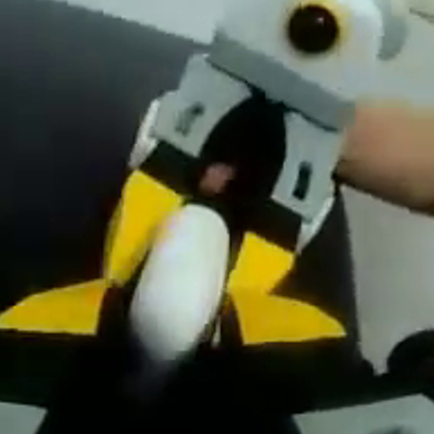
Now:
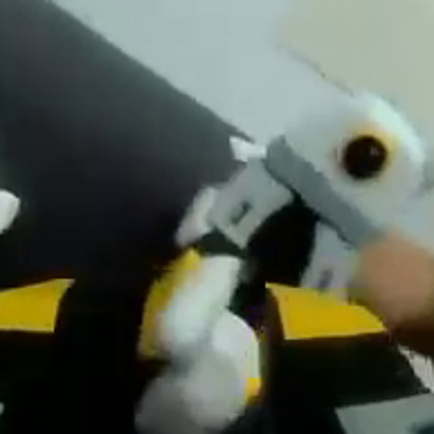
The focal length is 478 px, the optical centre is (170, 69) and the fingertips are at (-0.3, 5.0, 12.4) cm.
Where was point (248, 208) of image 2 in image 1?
[198, 112]
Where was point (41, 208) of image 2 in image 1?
out of view
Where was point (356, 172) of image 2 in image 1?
[308, 46]
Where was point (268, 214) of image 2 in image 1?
[223, 114]
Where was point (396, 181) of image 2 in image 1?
[356, 45]
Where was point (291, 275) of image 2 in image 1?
[266, 177]
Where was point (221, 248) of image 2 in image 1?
[172, 166]
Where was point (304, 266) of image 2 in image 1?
[280, 164]
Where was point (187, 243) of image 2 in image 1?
[138, 165]
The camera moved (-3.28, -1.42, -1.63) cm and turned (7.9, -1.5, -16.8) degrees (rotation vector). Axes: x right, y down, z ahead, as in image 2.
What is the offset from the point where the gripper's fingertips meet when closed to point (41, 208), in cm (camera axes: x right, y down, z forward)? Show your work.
In image 1: out of view, so can't triangulate
Depth: about 20.9 cm
Right of the camera: about -6.0 cm
Down from the camera: about 6.4 cm
From the fingertips = (right, down, depth) - fingertips = (-6.0, 6.4, 20.9) - (-0.3, 5.0, 12.4) = (-5.7, 1.4, 8.5) cm
Between the fingers? no
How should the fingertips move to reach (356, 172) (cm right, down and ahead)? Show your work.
In image 1: (308, 46)
Lens distortion: too large to triangulate
Depth: about 21.6 cm
Right of the camera: about 9.0 cm
Down from the camera: about 5.0 cm
From the fingertips = (right, down, depth) - fingertips = (9.0, 5.0, 21.6) - (-0.3, 5.0, 12.4) = (9.3, 0.0, 9.2) cm
Between the fingers? no
